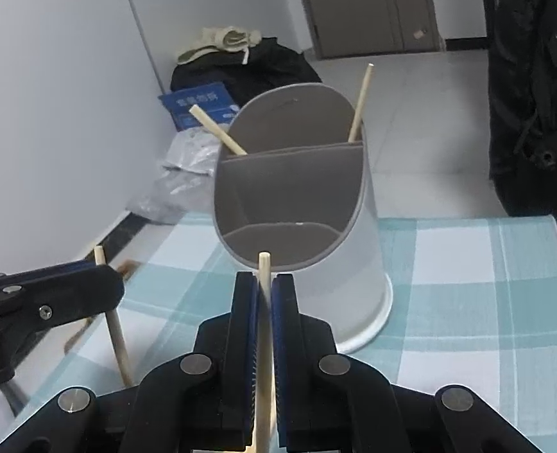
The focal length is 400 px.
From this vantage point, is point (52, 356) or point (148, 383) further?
point (52, 356)

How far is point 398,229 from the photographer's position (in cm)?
38.8

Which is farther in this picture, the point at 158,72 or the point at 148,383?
the point at 158,72

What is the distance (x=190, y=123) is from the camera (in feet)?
4.629

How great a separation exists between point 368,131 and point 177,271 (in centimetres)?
123.8

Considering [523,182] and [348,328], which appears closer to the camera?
[348,328]

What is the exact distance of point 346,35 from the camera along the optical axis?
234.8cm

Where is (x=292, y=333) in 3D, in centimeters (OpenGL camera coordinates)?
(0.4, -2.6, -9.4)

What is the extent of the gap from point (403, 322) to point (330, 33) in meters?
2.491

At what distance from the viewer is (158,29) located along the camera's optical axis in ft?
4.314

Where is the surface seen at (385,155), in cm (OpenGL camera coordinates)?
(37.5, 23.9, -132.4)

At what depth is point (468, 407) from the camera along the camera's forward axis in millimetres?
66

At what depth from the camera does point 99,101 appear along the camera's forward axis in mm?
1132

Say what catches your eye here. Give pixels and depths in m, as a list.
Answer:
- holder (294,200): 0.277 m

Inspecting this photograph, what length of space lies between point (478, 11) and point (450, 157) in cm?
137.6

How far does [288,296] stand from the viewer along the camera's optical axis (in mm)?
110

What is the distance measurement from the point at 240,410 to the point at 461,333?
0.825ft

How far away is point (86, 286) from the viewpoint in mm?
133
